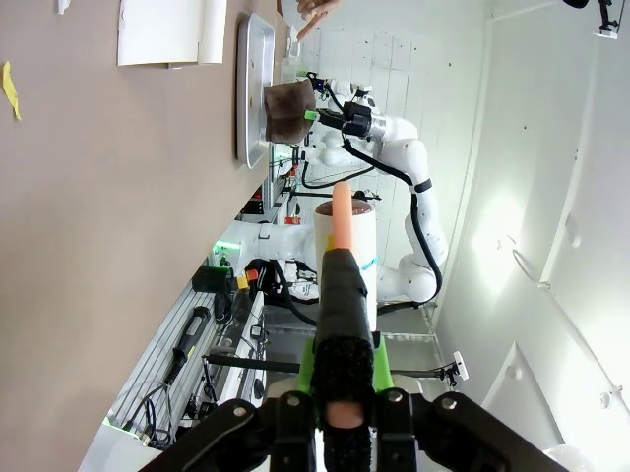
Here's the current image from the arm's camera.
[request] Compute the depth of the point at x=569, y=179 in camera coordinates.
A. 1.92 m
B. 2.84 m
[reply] A
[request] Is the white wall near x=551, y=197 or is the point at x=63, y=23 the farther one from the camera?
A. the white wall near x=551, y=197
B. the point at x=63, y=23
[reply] A
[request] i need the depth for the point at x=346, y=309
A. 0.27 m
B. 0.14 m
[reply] B
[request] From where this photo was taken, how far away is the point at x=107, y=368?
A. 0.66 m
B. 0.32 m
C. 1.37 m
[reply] B
